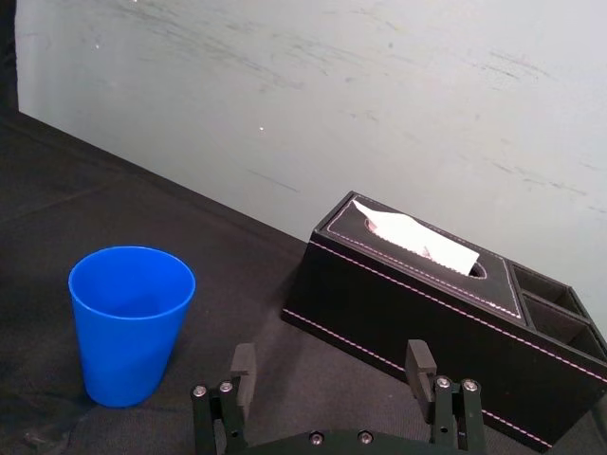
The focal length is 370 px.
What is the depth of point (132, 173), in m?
0.48
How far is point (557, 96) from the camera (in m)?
0.54
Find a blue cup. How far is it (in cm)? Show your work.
Pixel: (131, 293)
Opposite edges: (126, 247), (150, 395)
Span in pixels = sqrt((150 - 126)^2 + (395 - 247)^2) = 150 px
Real span ≈ 9.4 cm
Depth = focal length * real span / span in pixels = 370 * 9.4 / 150 = 23.2 cm
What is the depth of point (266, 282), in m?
0.38
